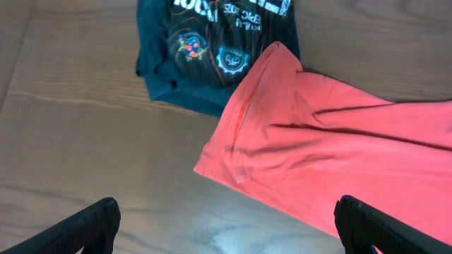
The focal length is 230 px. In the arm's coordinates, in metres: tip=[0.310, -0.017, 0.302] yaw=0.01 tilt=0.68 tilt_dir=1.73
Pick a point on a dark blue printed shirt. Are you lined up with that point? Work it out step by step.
Dark blue printed shirt: pixel (211, 49)
Where the gripper would land if lowered vertically: (247, 184)
Gap right in the image ~ -0.050 m
Gap up in the image ~ 0.204 m
Image right, in the arm's axes = (cos(yaw), sin(yaw)) = (cos(0.01), sin(0.01)) = (1.000, 0.010)
Image up, in the arm's axes = (-sin(yaw), cos(yaw)) = (-0.010, 1.000)
Move = gap right * image right + gap up * image up = -0.050 * (1.000, 0.010) + 0.204 * (-0.010, 1.000) = (-0.052, 0.203) m
Goal = tip + move = (0.310, -0.017) + (-0.052, 0.203) = (0.258, 0.186) m
Length of the move = sqrt((-0.052)**2 + 0.203**2) = 0.210 m
Lined up (within 0.02 m)? 0.210 >= 0.02, so no
